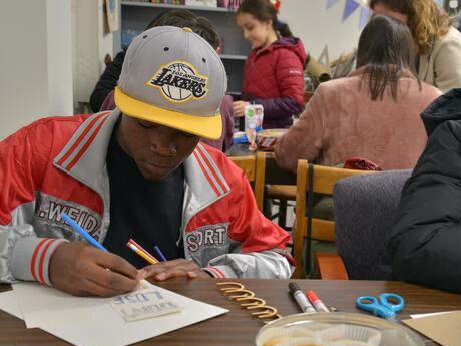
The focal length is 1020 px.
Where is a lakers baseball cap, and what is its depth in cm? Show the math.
Position in the image: (173, 81)
Edge pixels: (129, 45), (221, 121)
Span in pixels = sqrt((221 - 129)^2 + (121 - 45)^2) = 119 px
True span ≈ 20.3 cm
Depth = focal length * true span / span in pixels = 1020 * 20.3 / 119 = 174.0 cm
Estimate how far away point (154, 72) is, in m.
1.72
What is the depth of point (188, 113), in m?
1.73
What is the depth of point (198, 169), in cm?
189.2
